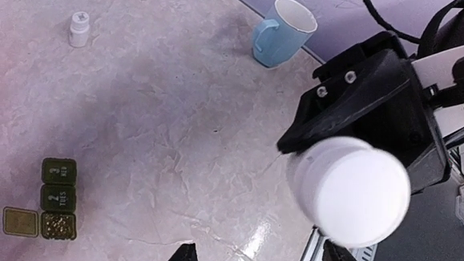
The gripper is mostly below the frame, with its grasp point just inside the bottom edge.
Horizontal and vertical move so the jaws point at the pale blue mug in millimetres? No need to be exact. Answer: right: 49 / up: 38
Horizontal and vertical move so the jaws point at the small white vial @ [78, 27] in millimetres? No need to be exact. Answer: left: 248 / up: 54
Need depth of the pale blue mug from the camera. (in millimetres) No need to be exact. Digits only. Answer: 461
